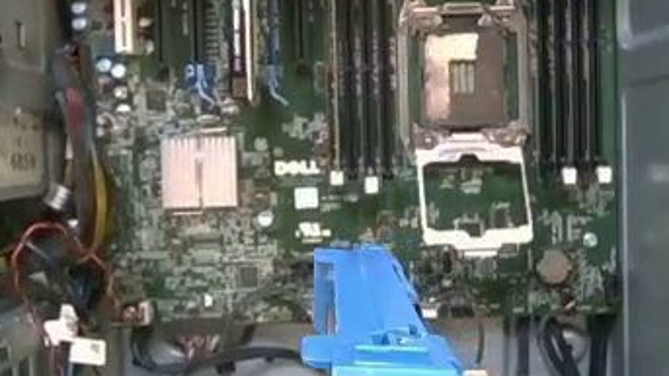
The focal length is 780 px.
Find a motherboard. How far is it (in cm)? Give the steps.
Pixel: (346, 34)
Edges: (89, 71), (610, 59)
Apparent size = √((610 − 89)² + (71 − 59)²) = 521 px
Physical size ≈ 30.9 cm
Depth = focal length × physical size / apparent size = 780 × 30.9 / 521 = 46.3 cm
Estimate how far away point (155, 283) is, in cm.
46.8
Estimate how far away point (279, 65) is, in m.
0.457
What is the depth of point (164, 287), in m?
0.468
